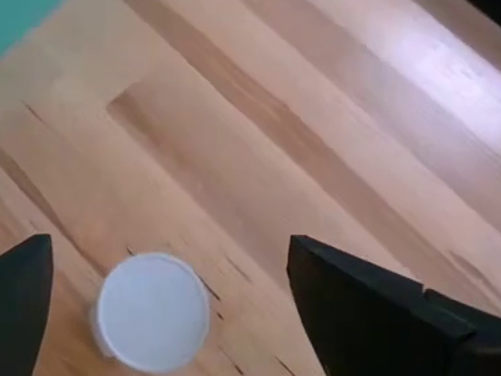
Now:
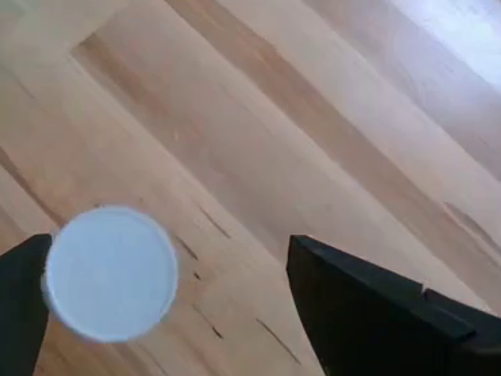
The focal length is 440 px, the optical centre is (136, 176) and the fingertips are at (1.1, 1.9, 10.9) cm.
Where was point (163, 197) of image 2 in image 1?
[188, 241]
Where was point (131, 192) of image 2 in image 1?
[158, 235]
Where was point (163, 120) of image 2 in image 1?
[188, 170]
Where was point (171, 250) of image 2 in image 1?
[204, 295]
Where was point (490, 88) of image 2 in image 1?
[482, 143]
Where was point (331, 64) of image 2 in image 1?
[338, 120]
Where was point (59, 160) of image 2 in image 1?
[93, 207]
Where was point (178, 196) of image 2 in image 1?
[202, 240]
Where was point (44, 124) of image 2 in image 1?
[80, 173]
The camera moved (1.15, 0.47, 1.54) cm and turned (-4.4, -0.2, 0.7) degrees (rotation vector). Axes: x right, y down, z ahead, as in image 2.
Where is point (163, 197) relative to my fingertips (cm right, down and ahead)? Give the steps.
Match in image 1: (188, 241)
Lens distortion: small
With the camera's turn undone = (188, 241) rotated by (4.4, 0.2, -0.7) degrees = (190, 206)
Disparity in x = 190 - 163 = 27 px
Pixels from centre = 190 - 136 = 54 px
Depth = (focal length * move right - pixels from centre * move ahead) / disparity = (440 * 1.15 - 54 * 1.54) / 27 = (506 - 83.16) / 27 = 422.84 / 27 = 15.7 cm
Right of the camera = (x - centre x) * depth / focal length = (163 - 136) * 15.7 / 440 = 1.0 cm
Down from the camera = (y - centre y) * depth / focal length = (197 - 176) * 15.7 / 440 = 0.7 cm
Offset = (right, down, depth) - fingertips = (1.0, 0.7, 15.7) - (1.1, 1.9, 10.9) = (-0.1, -1.2, 4.8) cm
Between the fingers? no
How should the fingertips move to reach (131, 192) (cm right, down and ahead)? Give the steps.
Match in image 1: (158, 235)
Lens distortion: small
With the camera's turn undone = (158, 235) rotated by (4.4, 0.2, -0.7) degrees = (160, 201)
Disparity in x = 160 - 131 = 29 px
Pixels from centre = 160 - 136 = 24 px
Depth = (focal length * move right - pixels from centre * move ahead) / disparity = (440 * 1.15 - 24 * 1.54) / 29 = (506 - 36.96) / 29 = 469.04 / 29 = 16.2 cm
Right of the camera = (x - centre x) * depth / focal length = (131 - 136) * 16.2 / 440 = -0.2 cm
Down from the camera = (y - centre y) * depth / focal length = (192 - 176) * 16.2 / 440 = 0.6 cm
Offset = (right, down, depth) - fingertips = (-0.2, 0.6, 16.2) - (1.1, 1.9, 10.9) = (-1.3, -1.3, 5.3) cm
Between the fingers? no
